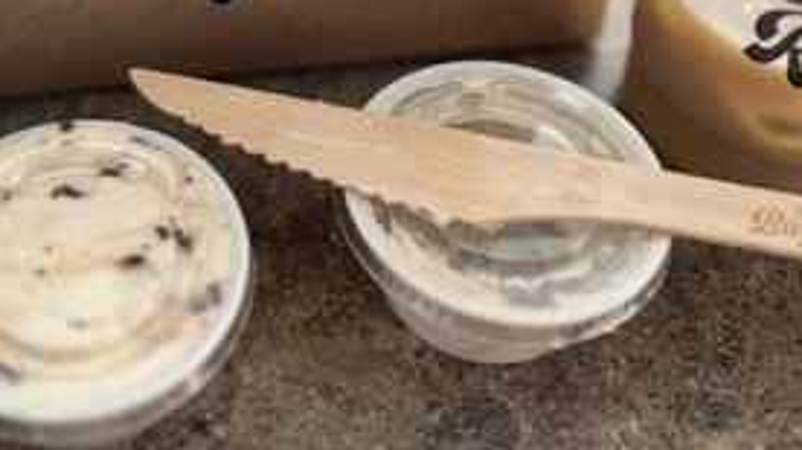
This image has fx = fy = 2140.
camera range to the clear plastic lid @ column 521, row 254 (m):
0.415
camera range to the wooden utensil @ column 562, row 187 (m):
0.418
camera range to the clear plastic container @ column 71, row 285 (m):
0.397
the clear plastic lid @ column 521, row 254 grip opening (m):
0.060
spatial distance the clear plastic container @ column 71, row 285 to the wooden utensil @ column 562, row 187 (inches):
3.9
